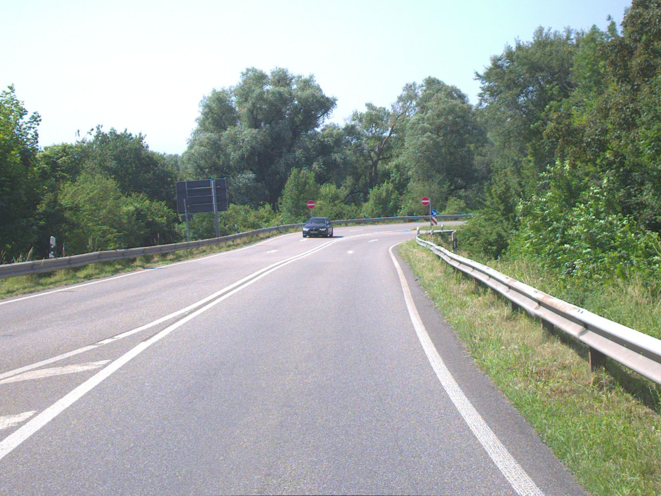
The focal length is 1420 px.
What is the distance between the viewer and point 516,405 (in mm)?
12140

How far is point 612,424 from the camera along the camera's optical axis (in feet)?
34.5

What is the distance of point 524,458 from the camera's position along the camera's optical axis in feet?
31.3

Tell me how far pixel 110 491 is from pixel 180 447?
5.41 feet

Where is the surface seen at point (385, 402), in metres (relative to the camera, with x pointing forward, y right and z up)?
(12.26, 0.48, -1.33)

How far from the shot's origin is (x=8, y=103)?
176 feet

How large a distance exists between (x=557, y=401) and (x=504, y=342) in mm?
4908

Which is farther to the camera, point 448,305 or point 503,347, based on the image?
point 448,305

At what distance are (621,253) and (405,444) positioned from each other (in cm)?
2446

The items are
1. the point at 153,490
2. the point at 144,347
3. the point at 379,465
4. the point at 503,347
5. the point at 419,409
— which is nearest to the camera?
the point at 153,490

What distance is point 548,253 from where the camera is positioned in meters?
41.3

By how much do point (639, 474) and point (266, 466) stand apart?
234 centimetres

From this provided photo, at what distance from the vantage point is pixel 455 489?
27.2ft

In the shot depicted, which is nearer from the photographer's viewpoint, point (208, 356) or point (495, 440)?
point (495, 440)

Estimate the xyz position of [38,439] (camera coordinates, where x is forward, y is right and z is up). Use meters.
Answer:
(10.11, -2.09, -1.36)

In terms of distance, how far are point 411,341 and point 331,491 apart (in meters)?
10.4

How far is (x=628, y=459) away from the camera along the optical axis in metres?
8.96

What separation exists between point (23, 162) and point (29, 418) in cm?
3685

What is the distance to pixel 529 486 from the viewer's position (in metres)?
8.40

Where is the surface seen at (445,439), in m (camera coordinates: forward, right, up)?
(10.27, 0.83, -1.38)

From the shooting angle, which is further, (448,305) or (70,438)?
(448,305)

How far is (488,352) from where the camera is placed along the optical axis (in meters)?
15.3

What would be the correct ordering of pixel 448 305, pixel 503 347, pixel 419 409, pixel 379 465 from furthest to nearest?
1. pixel 448 305
2. pixel 503 347
3. pixel 419 409
4. pixel 379 465
